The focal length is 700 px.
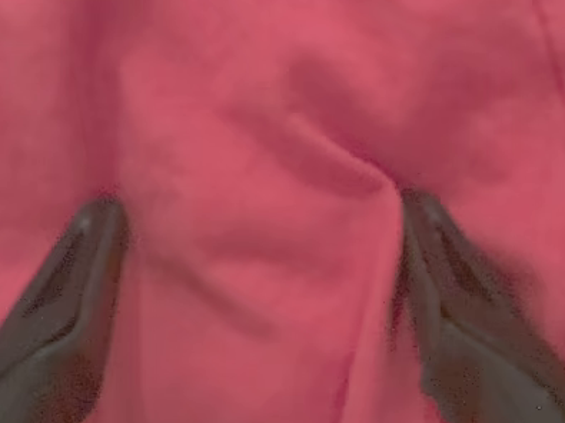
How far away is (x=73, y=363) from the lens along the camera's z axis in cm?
8.1

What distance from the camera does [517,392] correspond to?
0.245 ft

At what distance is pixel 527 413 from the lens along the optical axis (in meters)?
0.072

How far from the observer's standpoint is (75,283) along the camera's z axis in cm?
8.7
